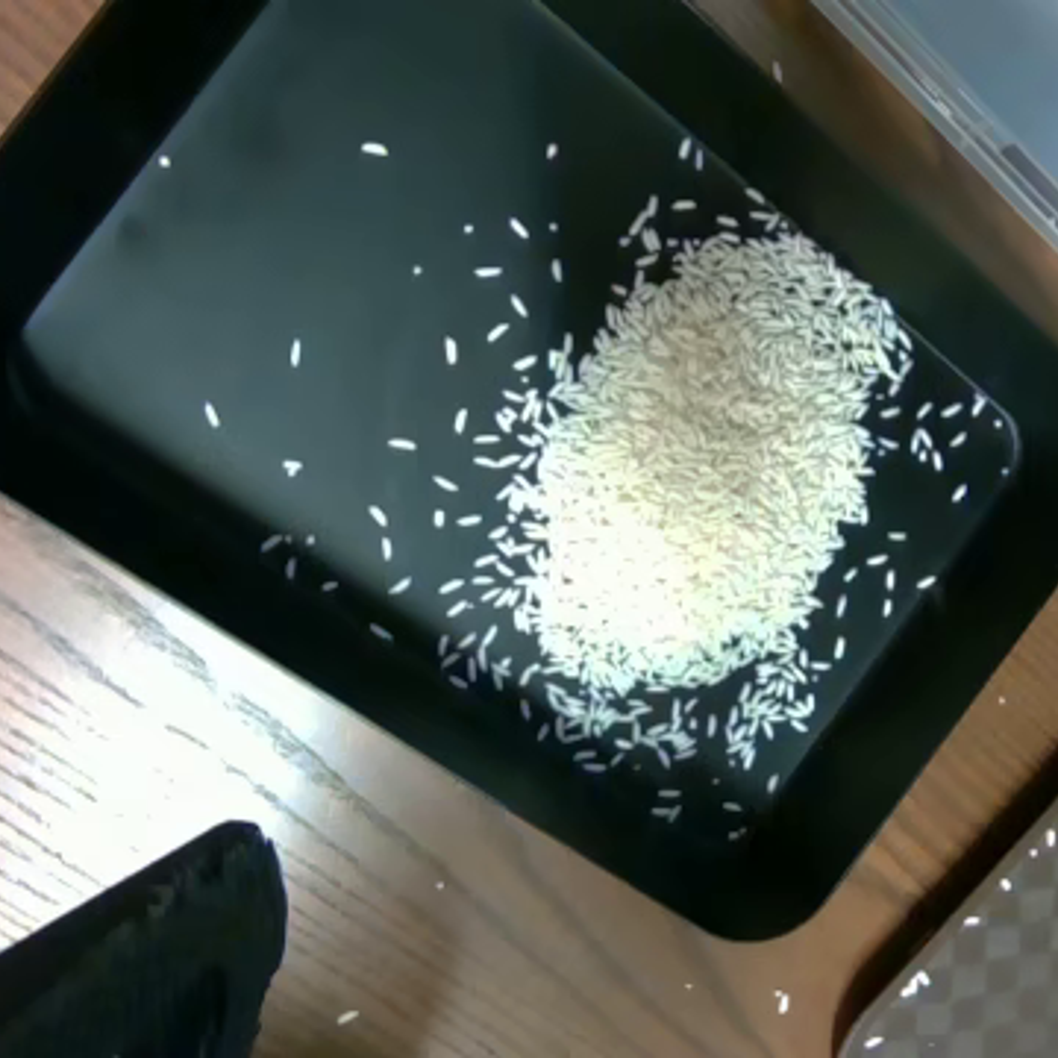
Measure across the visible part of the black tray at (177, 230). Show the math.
True size ≈ 27.5 cm
Edges: (60, 71), (999, 658)
Size in the image = sqrt((999 - 60)^2 + (658 - 71)^2) = 1107 px
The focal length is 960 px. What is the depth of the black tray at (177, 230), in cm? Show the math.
Depth = focal length * true size / size in the image = 960 * 27.5 / 1107 = 23.8 cm
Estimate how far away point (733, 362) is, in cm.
28.1
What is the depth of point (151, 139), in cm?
24.0
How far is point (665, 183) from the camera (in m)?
0.270
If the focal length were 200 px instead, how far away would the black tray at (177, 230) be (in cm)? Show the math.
Depth = focal length * true size / size in the image = 200 * 27.5 / 1107 = 5.0 cm
